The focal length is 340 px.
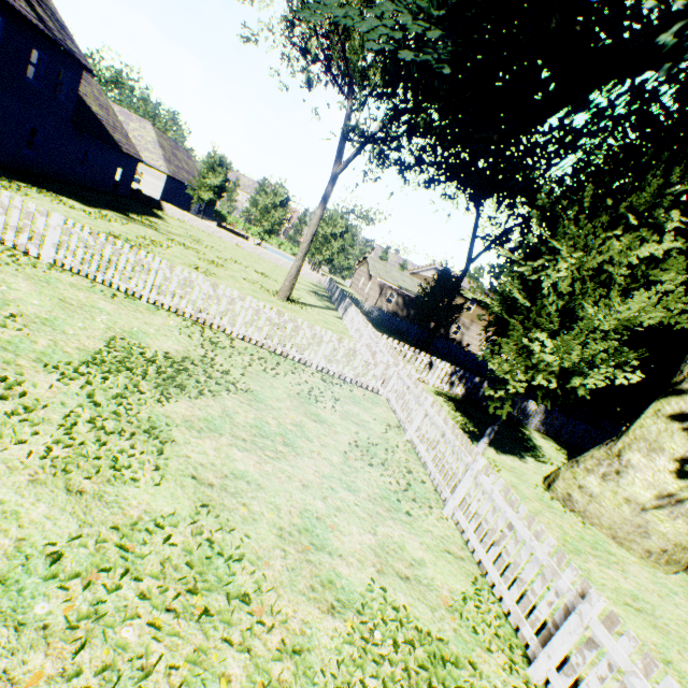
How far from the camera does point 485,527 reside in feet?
18.0

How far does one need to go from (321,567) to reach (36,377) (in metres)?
4.68

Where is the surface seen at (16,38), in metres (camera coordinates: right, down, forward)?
(-15.43, -14.42, 16.22)

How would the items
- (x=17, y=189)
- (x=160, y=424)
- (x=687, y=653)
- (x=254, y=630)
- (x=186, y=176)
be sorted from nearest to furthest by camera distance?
1. (x=254, y=630)
2. (x=160, y=424)
3. (x=687, y=653)
4. (x=17, y=189)
5. (x=186, y=176)

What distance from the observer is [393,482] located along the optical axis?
659cm

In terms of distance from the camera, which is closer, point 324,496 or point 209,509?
point 209,509

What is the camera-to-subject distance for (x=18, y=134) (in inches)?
724

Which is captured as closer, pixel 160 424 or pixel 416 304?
pixel 160 424

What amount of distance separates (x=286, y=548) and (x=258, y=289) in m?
15.9

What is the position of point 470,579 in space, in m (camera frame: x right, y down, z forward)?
(1.85, 3.45, 5.04)

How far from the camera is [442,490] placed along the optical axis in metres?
6.71

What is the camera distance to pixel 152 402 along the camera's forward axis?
551 cm

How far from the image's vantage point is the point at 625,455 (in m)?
9.16

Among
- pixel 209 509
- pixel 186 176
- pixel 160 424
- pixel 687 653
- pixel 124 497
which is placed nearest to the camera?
pixel 124 497

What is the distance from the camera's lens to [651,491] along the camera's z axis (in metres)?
8.53

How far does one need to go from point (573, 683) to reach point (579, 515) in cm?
609

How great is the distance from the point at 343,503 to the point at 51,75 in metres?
27.0

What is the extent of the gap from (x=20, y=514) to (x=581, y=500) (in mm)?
11327

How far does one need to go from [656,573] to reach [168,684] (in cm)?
1071

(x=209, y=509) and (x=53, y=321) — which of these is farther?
(x=53, y=321)

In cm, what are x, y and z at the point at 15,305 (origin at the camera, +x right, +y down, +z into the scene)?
(-603, -70, 632)

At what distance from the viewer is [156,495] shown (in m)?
3.97

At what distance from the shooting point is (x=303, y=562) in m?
4.03
